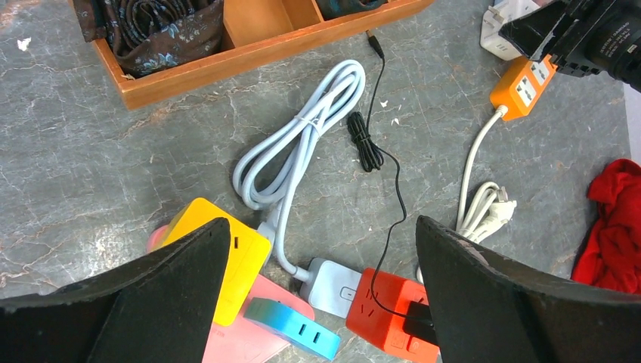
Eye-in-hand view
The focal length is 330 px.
> Would it be correct to say the white plug at (490, 39) sits farther from the lens than the blue plug at (277, 318)?
yes
> Suppose the white plug at (490, 39) gets towed away from the blue plug at (277, 318). Which side of the white plug at (490, 39) is at the back, left or right?
left
> To bring the white plug at (490, 39) horizontally closer to the blue plug at (277, 318), is moving it leftward in the image the wrong way?
no
> Using a camera frame where z increases straight out from the lens, is the z value of the white plug at (490, 39) smaller than that of the blue plug at (277, 318)?
no
> Does a band rising from the image's bottom edge touch the white plug at (490, 39) before it touches the blue plug at (277, 318)?
no
